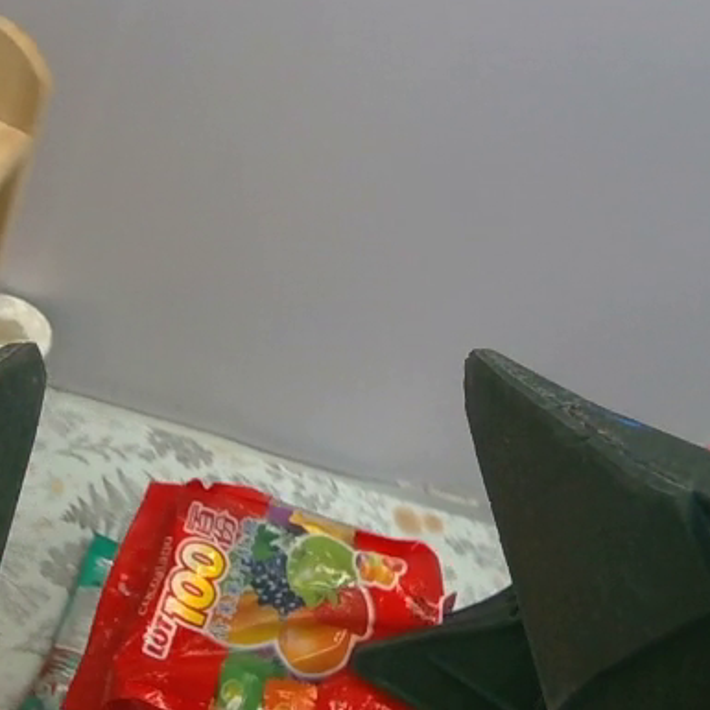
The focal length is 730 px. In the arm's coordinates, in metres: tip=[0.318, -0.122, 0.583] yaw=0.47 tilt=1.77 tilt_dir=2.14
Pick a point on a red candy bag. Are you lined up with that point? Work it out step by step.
Red candy bag: at (242, 598)
Where the gripper would land, going straight down: (53, 655)
Offset right in the picture ≈ 0.101 m
Offset up in the picture ≈ 0.082 m
Picture right, in the arm's axes = (cos(yaw), sin(yaw)) = (cos(0.47), sin(0.47)) = (0.892, 0.453)
Picture up, in the arm's axes = (-sin(yaw), cos(yaw)) = (-0.453, 0.892)
Move = offset right * picture right + offset up * picture up = 0.101 * (0.892, 0.453) + 0.082 * (-0.453, 0.892) = (0.053, 0.119) m
Goal = tip + move = (0.318, -0.122) + (0.053, 0.119) = (0.371, -0.003) m
Length of the move = sqrt(0.053^2 + 0.119^2) = 0.130 m
Lined up (within 0.02 m)? 0.130 >= 0.02, so no
